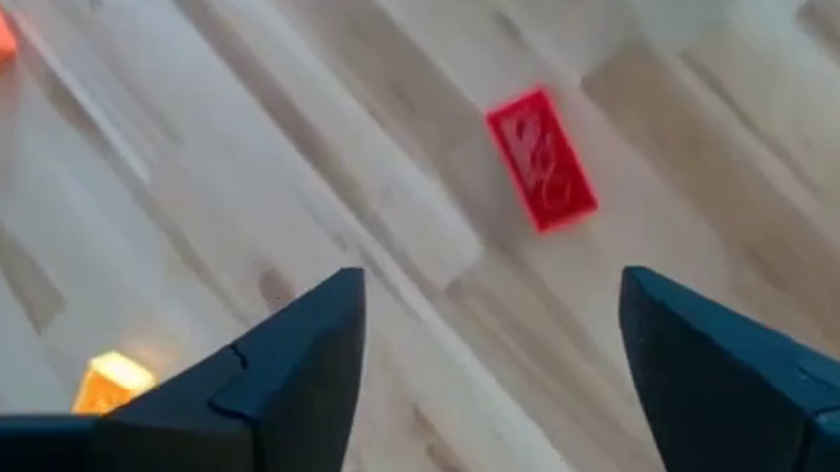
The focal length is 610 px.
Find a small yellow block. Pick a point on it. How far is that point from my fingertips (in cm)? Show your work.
Where the fingertips would meet: at (502, 292), depth: about 10.9 cm
Small yellow block: at (119, 380), depth: about 34.8 cm
Ahead = object depth - fingertip depth = 34.8 - 10.9 = 23.9 cm
Right of the fingertips: about -19.6 cm
Down from the fingertips: about 9.2 cm
Straight-line distance = sqrt(ahead^2 + right^2 + down^2) = sqrt(23.9^2 + (-19.6)^2 + 9.2^2) = 32.2 cm
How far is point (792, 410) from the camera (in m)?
0.062
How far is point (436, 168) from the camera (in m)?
0.323
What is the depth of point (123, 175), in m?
0.369
